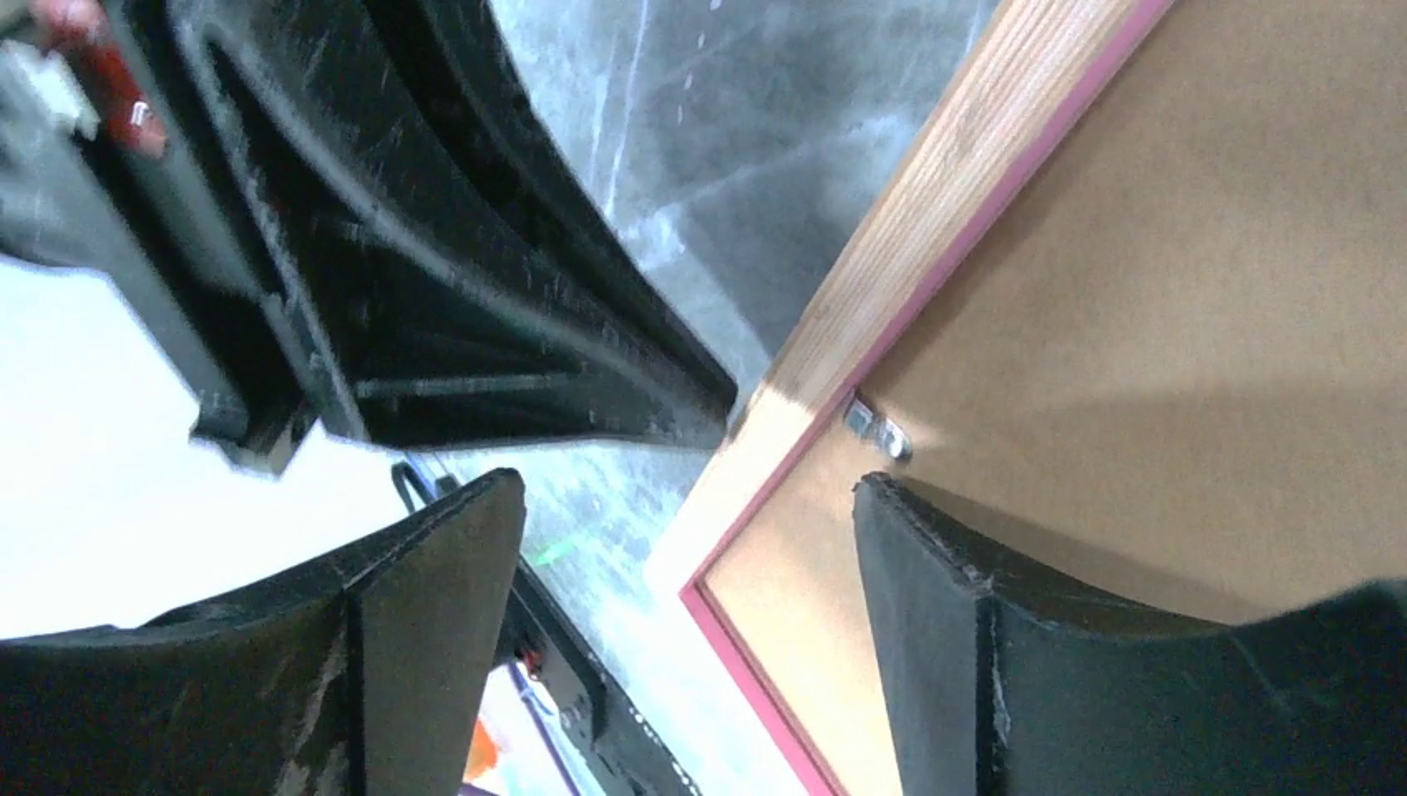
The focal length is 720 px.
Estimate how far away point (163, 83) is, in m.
0.088
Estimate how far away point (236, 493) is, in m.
0.616
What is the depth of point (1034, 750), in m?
0.067
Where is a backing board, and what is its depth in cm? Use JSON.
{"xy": [1195, 299], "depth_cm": 9.8}
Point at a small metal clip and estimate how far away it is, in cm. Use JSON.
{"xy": [878, 428], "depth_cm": 15.1}
